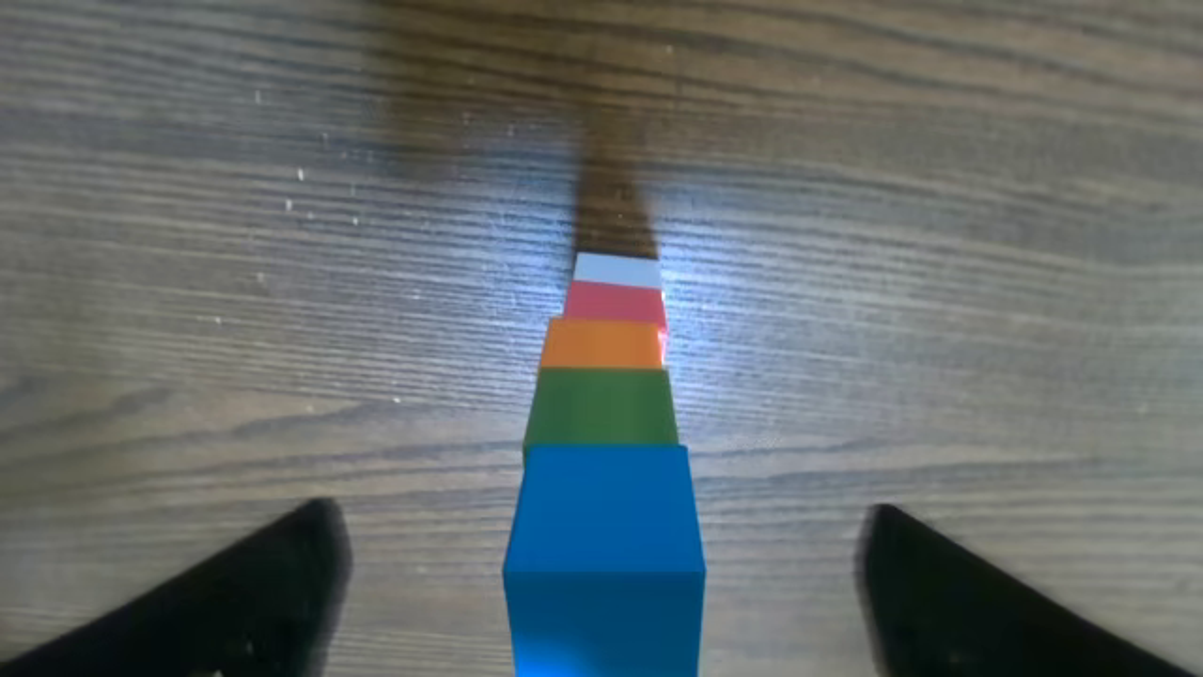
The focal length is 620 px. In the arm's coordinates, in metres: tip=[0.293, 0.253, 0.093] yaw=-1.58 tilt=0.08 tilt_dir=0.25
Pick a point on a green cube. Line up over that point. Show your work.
Green cube: pixel (598, 405)
Where the gripper would land: (602, 500)
Error right in the picture ≈ -0.002 m
Error up in the picture ≈ 0.008 m
Picture right, in the arm's axes = (cos(yaw), sin(yaw)) = (cos(-1.58), sin(-1.58)) = (-0.009, -1.000)
Picture up, in the arm's axes = (-sin(yaw), cos(yaw)) = (1.000, -0.009)
Move = error right × picture right + error up × picture up = -0.002 × (-0.009, -1.000) + 0.008 × (1.000, -0.009) = (0.008, 0.002) m
Target = tip + move = (0.293, 0.253) + (0.008, 0.002) = (0.301, 0.255) m
Length of the move = √(0.008² + 0.002²) = 0.008 m
Lined up already (within 0.02 m)? 0.008 < 0.02, so yes
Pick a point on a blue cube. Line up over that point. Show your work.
Blue cube: pixel (594, 480)
Where the gripper would land: (602, 500)
Error right in the picture ≈ -0.001 m
Error up in the picture ≈ 0.003 m
Picture right, in the arm's axes = (cos(yaw), sin(yaw)) = (cos(-1.58), sin(-1.58)) = (-0.009, -1.000)
Picture up, in the arm's axes = (-sin(yaw), cos(yaw)) = (1.000, -0.009)
Move = error right × picture right + error up × picture up = -0.001 × (-0.009, -1.000) + 0.003 × (1.000, -0.009) = (0.003, 0.001) m
Target = tip + move = (0.293, 0.253) + (0.003, 0.001) = (0.296, 0.254) m
Length of the move = √(0.003² + 0.001²) = 0.003 m
Lined up already (within 0.02 m)? 0.003 < 0.02, so yes
